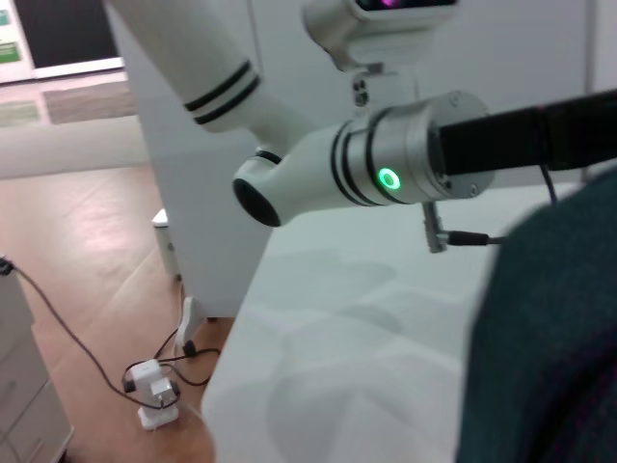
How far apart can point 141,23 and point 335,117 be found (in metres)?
1.029

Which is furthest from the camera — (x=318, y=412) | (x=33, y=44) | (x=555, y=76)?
(x=33, y=44)

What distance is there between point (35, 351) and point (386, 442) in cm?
109.4

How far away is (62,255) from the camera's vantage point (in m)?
2.378

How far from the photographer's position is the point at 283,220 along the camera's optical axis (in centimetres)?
46.9

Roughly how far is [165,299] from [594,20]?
1.468 m

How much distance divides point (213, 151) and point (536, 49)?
0.789 m

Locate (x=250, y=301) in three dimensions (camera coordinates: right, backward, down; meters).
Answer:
(-0.058, -0.525, 0.060)

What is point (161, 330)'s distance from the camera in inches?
70.47

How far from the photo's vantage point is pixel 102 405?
1516 mm

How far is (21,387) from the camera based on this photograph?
1195 millimetres

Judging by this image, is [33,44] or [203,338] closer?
[203,338]

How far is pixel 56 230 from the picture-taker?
2624 millimetres

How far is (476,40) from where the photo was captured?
1221 millimetres

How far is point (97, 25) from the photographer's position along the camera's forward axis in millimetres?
4633

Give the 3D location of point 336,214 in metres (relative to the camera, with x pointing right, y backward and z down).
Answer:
(0.026, -0.693, -0.024)

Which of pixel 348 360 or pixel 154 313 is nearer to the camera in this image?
pixel 348 360

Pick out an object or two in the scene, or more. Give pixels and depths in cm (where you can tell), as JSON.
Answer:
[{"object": "wooden floor", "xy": [87, 259], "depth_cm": 231.4}, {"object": "small white power adapter", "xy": [155, 385], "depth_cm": 138.5}, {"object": "dark cable", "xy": [72, 336]}]
